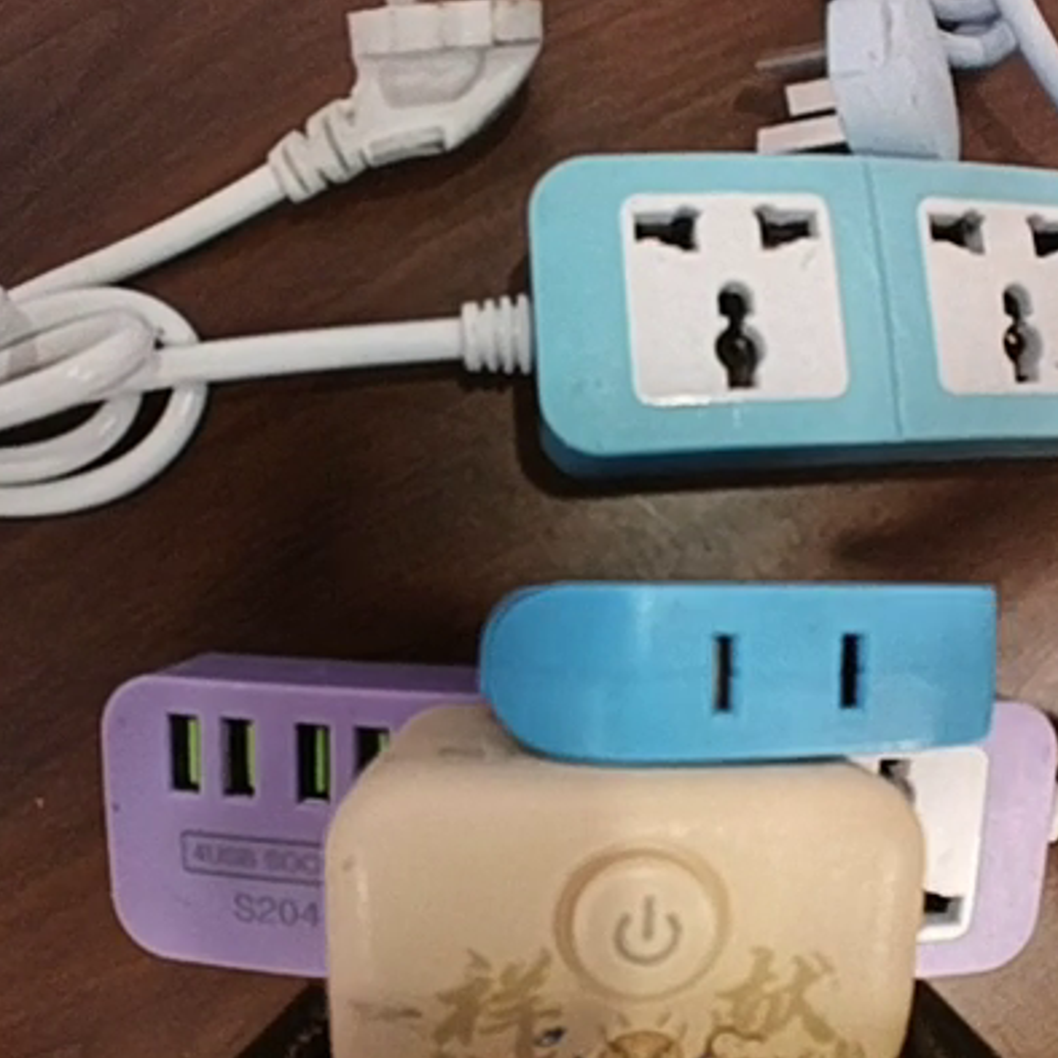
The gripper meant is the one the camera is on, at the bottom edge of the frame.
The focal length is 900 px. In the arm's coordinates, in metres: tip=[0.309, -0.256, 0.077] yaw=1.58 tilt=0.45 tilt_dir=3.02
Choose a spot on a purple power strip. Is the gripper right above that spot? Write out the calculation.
Purple power strip: pixel (234, 809)
Going straight down, the gripper lands at: (616, 1032)
Gap right in the image ≈ -0.058 m
Gap up in the image ≈ 0.016 m
Image right, in the arm's axes = (cos(yaw), sin(yaw)) = (cos(1.58), sin(1.58)) = (-0.009, 1.000)
Image up, in the arm's axes = (-sin(yaw), cos(yaw)) = (-1.000, -0.009)
Move = gap right * image right + gap up * image up = -0.058 * (-0.009, 1.000) + 0.016 * (-1.000, -0.009) = (-0.015, -0.058) m
Target = tip + move = (0.309, -0.256) + (-0.015, -0.058) = (0.294, -0.314) m
Length of the move = sqrt((-0.015)^2 + (-0.058)^2) = 0.060 m
Lined up (within 0.02 m)? 0.060 >= 0.02, so no
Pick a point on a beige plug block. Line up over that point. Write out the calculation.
Beige plug block: pixel (627, 968)
Going straight down, the gripper lands at: (616, 1032)
Gap right in the image ≈ -0.001 m
Gap up in the image ≈ 0.018 m
Image right, in the arm's axes = (cos(yaw), sin(yaw)) = (cos(1.58), sin(1.58)) = (-0.009, 1.000)
Image up, in the arm's axes = (-sin(yaw), cos(yaw)) = (-1.000, -0.009)
Move = gap right * image right + gap up * image up = -0.001 * (-0.009, 1.000) + 0.018 * (-1.000, -0.009) = (-0.018, -0.001) m
Target = tip + move = (0.309, -0.256) + (-0.018, -0.001) = (0.291, -0.257) m
Length of the move = sqrt((-0.018)^2 + (-0.001)^2) = 0.018 m
Lined up already (within 0.02 m)? 0.018 < 0.02, so yes
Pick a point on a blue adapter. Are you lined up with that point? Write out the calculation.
Blue adapter: pixel (742, 675)
Going straight down, the gripper lands at: (616, 1032)
Gap right in the image ≈ 0.010 m
Gap up in the image ≈ 0.043 m
Image right, in the arm's axes = (cos(yaw), sin(yaw)) = (cos(1.58), sin(1.58)) = (-0.009, 1.000)
Image up, in the arm's axes = (-sin(yaw), cos(yaw)) = (-1.000, -0.009)
Move = gap right * image right + gap up * image up = 0.010 * (-0.009, 1.000) + 0.043 * (-1.000, -0.009) = (-0.043, 0.010) m
Target = tip + move = (0.309, -0.256) + (-0.043, 0.010) = (0.266, -0.246) m
Length of the move = sqrt((-0.043)^2 + 0.010^2) = 0.044 m
Lined up (within 0.02 m)? 0.044 >= 0.02, so no
